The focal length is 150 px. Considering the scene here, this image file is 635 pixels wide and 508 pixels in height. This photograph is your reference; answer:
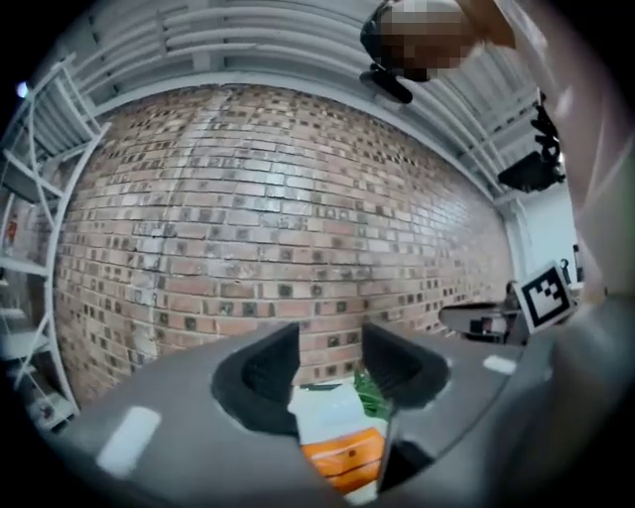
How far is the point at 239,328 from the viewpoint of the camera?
39.4 centimetres

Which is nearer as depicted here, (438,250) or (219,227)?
(219,227)

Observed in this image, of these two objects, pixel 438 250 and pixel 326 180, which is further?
pixel 438 250

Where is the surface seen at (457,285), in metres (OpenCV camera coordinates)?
(0.884, 0.212, 0.768)

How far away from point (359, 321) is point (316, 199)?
19.28 inches

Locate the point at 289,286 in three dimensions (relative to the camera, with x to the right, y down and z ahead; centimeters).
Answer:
(-10.5, 10.8, 46.7)

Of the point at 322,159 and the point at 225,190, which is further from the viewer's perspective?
the point at 322,159

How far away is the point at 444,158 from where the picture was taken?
1.093 meters

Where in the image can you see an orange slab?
[342,455]

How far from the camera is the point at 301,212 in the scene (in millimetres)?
528

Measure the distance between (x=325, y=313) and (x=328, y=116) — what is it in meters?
1.023

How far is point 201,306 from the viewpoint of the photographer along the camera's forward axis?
0.371 m

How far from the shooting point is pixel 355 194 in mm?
622

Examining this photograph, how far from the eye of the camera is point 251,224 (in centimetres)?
46.6

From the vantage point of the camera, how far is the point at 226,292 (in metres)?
0.404

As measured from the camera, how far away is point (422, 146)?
977mm

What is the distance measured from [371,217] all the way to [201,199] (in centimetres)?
66.4

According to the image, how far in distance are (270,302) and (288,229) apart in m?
0.246
